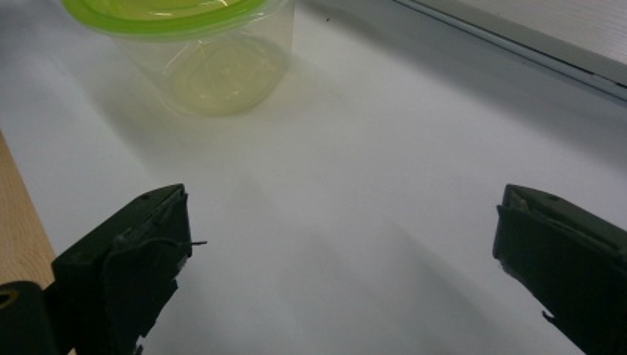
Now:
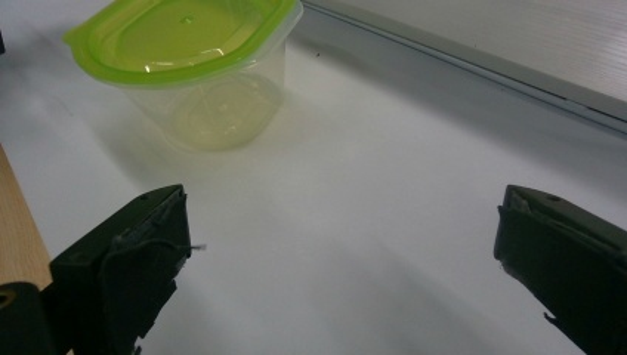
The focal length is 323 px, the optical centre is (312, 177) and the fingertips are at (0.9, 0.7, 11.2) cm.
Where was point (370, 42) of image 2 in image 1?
[384, 8]
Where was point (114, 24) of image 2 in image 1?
out of view
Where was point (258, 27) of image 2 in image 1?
out of view
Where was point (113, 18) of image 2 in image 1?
out of view
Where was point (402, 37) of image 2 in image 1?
[419, 3]
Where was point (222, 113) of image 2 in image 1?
[224, 77]
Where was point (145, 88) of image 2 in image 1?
[139, 38]
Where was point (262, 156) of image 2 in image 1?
[266, 124]
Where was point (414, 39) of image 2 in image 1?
[432, 5]
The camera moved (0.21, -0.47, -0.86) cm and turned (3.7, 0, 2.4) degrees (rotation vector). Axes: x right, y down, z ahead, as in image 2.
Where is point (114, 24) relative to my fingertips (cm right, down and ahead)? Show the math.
Match in image 1: out of view, so can't triangulate
Depth by eye ≈ 16.0 cm
Right of the camera ≈ -10.0 cm
Down from the camera ≈ -7.7 cm
From the fingertips = (right, down, depth) − fingertips = (-10.0, -7.7, 16.0) − (0.9, 0.7, 11.2) = (-10.9, -8.4, 4.8) cm
Would closing now pinch that exact spot? no
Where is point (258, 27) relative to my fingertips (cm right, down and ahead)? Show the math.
Match in image 1: out of view, so can't triangulate
Depth by eye ≈ 14.3 cm
Right of the camera = (x − centre x) × depth / focal length = (258 − 312) × 14.3 / 323 = -2.4 cm
Down from the camera = (y − centre y) × depth / focal length = (27 − 177) × 14.3 / 323 = -6.6 cm
From the fingertips = (right, down, depth) − fingertips = (-2.4, -6.6, 14.3) − (0.9, 0.7, 11.2) = (-3.3, -7.3, 3.1) cm
Would closing now pinch that exact spot? no
